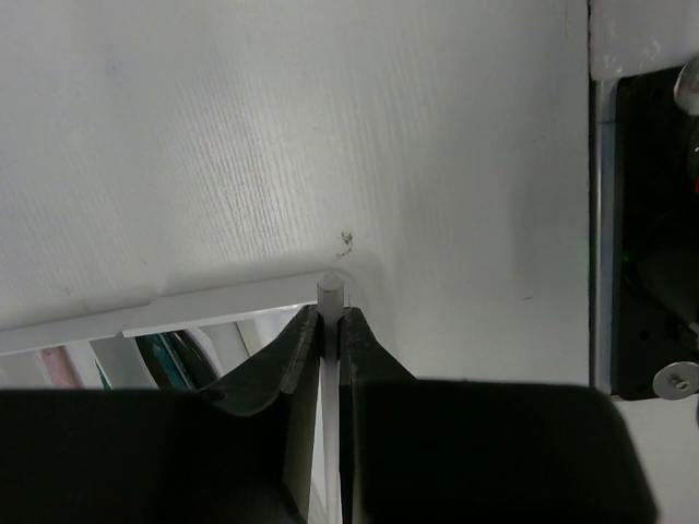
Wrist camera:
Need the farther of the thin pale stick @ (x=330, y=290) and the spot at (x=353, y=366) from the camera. The thin pale stick @ (x=330, y=290)
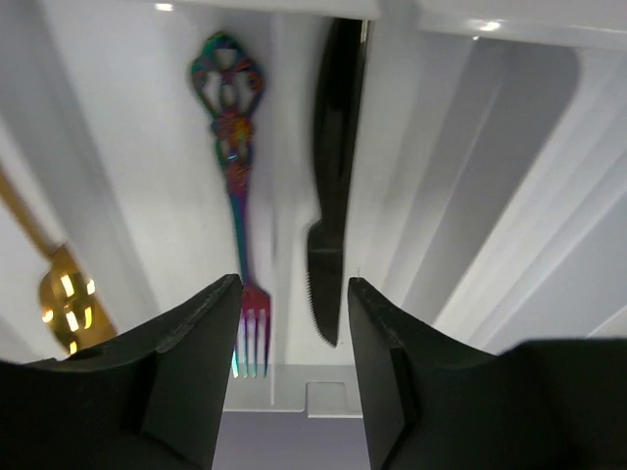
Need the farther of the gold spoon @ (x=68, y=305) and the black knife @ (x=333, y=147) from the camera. The gold spoon
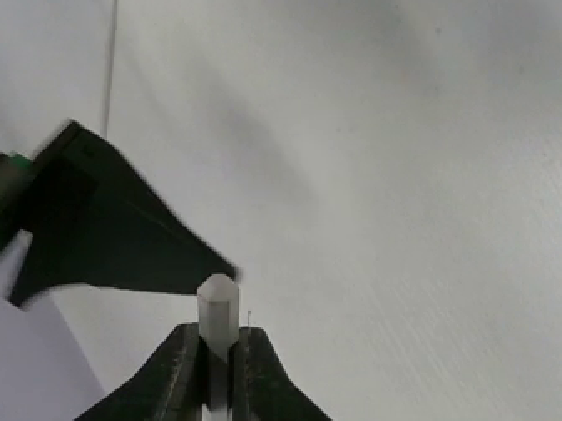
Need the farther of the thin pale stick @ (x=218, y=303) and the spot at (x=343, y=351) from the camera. The spot at (x=343, y=351)
